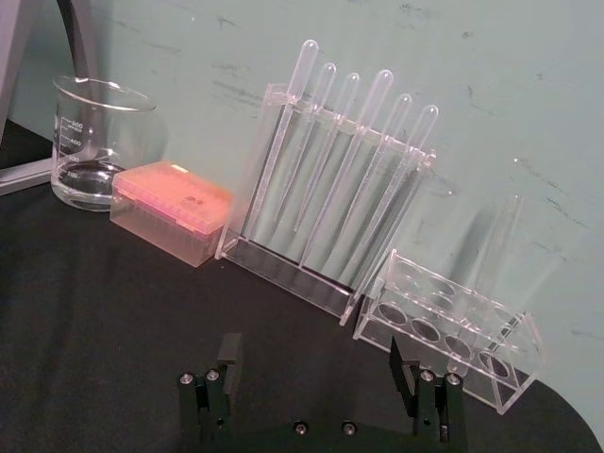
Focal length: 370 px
**Question:** Quick one: point (379, 51) or point (150, 399), which is farther out from the camera?
**Answer:** point (379, 51)

**Question:** What's the camera's distance to point (156, 354) in mm? Just the number.
**Answer:** 273

**Question:** What is the distance between the camera and point (405, 168) in mm? Just the number.
**Answer:** 364

**Question:** How far apart are point (69, 132) and point (150, 399) in real space, point to point in mm? Just the number.
**Answer:** 262

**Question:** From the camera, how far is point (56, 180) in mm? Just the number.
**Answer:** 381

**Question:** Tell me the distance from the viewpoint to point (529, 142). In mm, please. Just the number.
**Answer:** 335

